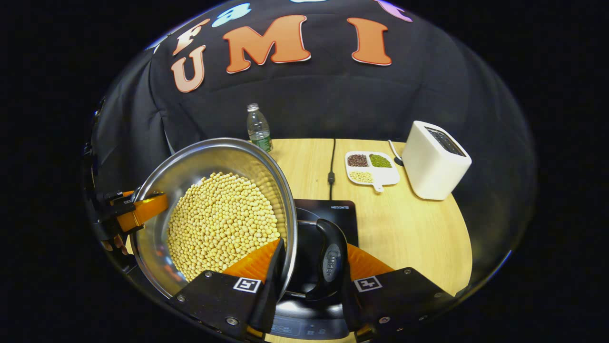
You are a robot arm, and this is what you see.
The distance from the camera to the spot at pixel <395, 150> comes out to 496 mm.
As the crow flies, the spot at pixel <250, 95> to the spot at pixel <402, 240> is 765 mm.
From the camera's viewpoint, the farther of the spot at pixel <384, 185> and the spot at pixel <354, 122> is the spot at pixel <354, 122>.
Measured in 3D, the distance from the spot at pixel <395, 150> to the spot at pixel <201, 166> is 588 mm.
The segment joining the spot at pixel <384, 185> and the spot at pixel <354, 122> has a length of 346 mm.
